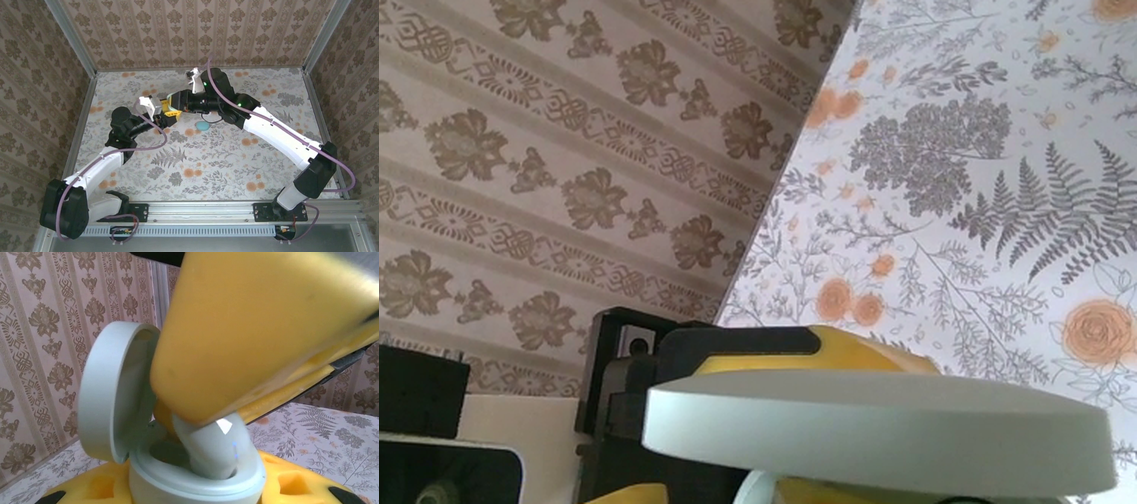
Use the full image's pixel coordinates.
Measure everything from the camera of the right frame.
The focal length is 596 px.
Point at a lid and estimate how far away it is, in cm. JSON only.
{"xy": [879, 436], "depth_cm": 5.8}
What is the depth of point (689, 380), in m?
0.089
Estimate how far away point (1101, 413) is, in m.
0.061
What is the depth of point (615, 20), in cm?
58.1
